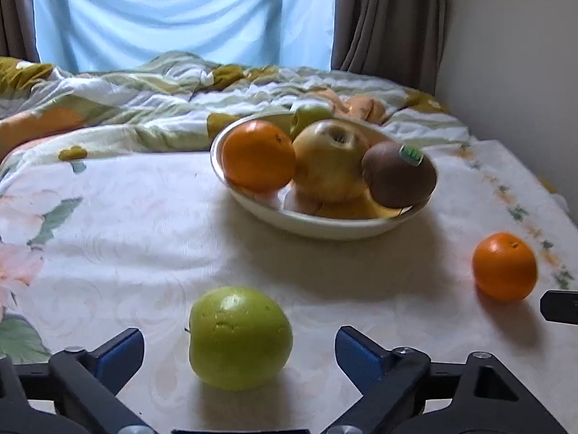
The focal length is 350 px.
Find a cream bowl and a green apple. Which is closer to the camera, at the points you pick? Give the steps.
Cream bowl: pixel (316, 225), depth: about 22.8 cm
Green apple: pixel (240, 339), depth: about 15.4 cm
Comparison: 15.4 < 22.8
Answer: green apple
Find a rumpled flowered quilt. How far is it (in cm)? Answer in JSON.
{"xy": [50, 111], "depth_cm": 73.5}
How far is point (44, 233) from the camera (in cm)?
26.8
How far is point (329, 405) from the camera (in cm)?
17.3
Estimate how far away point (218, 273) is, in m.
0.24
